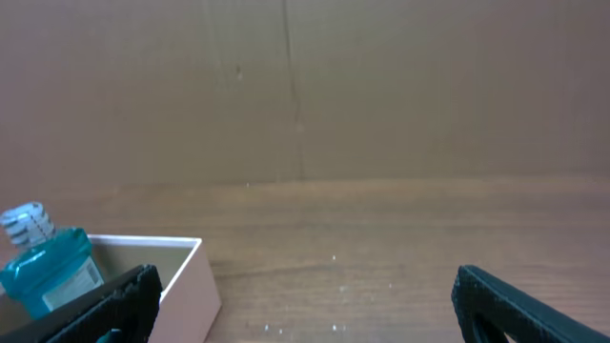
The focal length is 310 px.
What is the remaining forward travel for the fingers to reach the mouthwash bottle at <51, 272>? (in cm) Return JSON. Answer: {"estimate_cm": 15.3}
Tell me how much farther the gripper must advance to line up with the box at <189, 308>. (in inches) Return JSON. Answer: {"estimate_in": 5.9}
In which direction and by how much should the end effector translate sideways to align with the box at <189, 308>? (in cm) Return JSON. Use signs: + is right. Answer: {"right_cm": -11.4}
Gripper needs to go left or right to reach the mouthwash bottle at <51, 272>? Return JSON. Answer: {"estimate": "left"}
